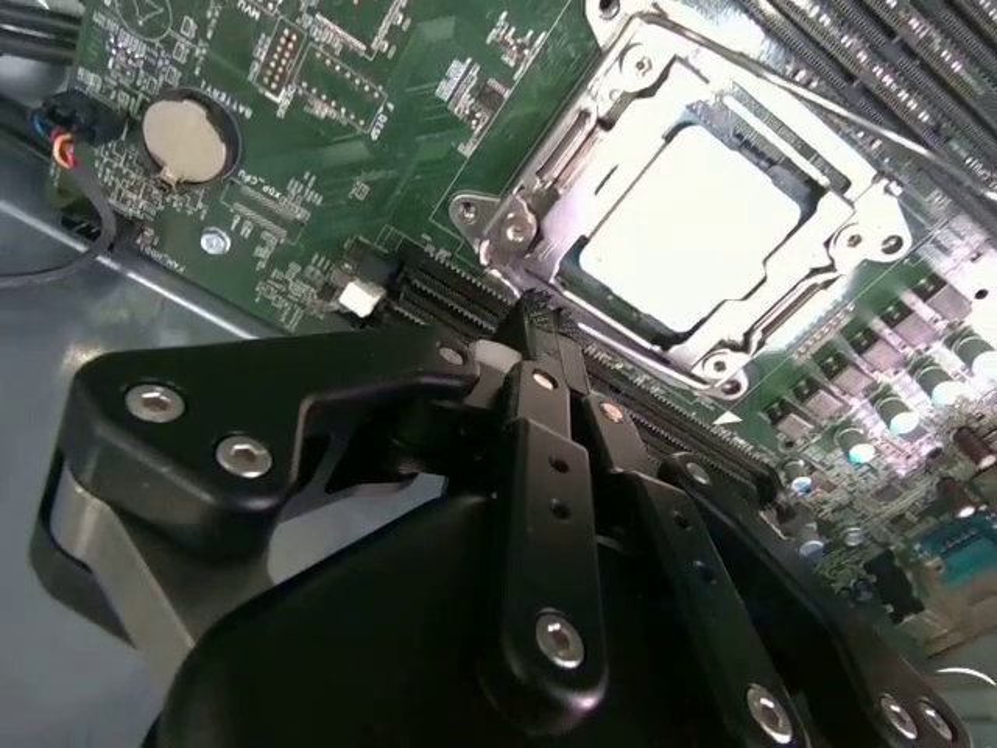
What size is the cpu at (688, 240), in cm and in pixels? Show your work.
True size ≈ 4.3 cm
Endpoints: (635, 306), (751, 164)
Size in pixels = sqrt((751 - 635)^2 + (306 - 164)^2) = 183 px
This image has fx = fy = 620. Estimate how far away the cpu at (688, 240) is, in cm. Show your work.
Distance = focal length * true size / size in pixels = 620 * 4.3 / 183 = 14.6 cm
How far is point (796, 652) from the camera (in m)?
0.09
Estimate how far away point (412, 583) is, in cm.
7.0
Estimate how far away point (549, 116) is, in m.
0.14
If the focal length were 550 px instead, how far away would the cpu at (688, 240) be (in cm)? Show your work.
Distance = focal length * true size / size in pixels = 550 * 4.3 / 183 = 12.9 cm
